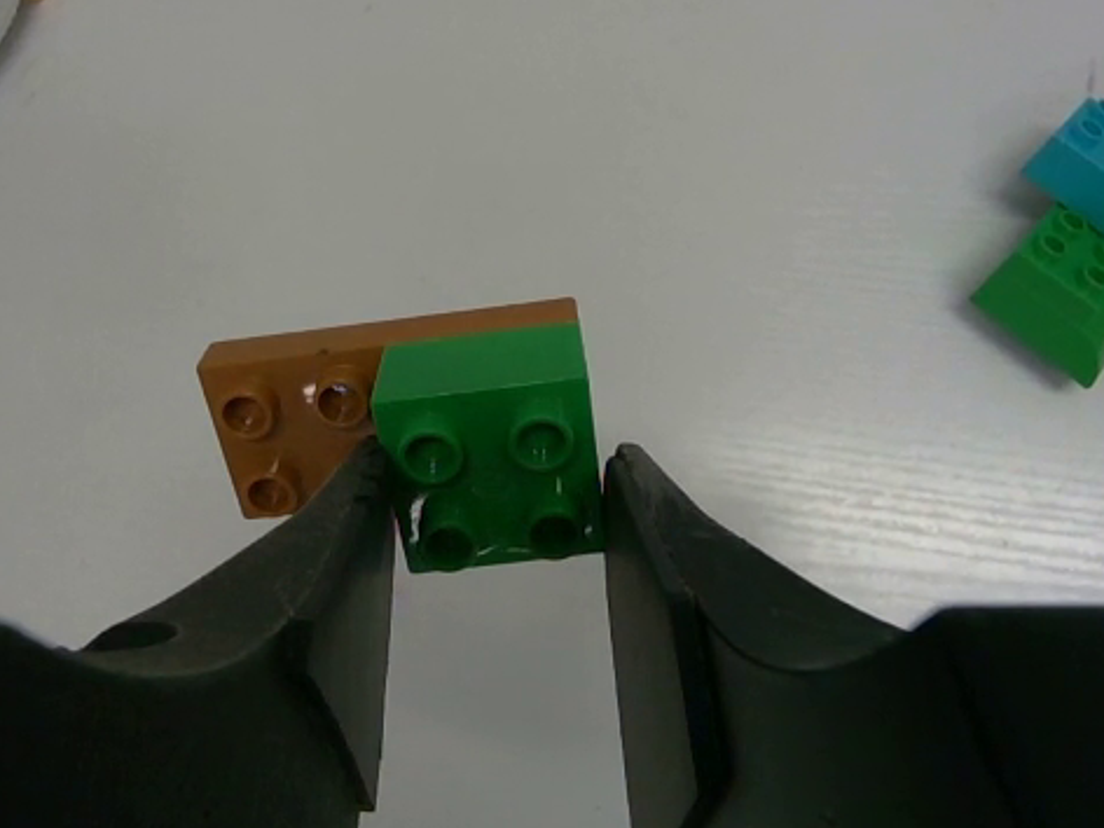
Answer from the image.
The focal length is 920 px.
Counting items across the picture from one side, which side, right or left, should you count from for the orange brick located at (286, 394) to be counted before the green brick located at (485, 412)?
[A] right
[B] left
[B] left
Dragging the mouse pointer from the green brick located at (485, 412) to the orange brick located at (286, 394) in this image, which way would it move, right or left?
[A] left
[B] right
[A] left
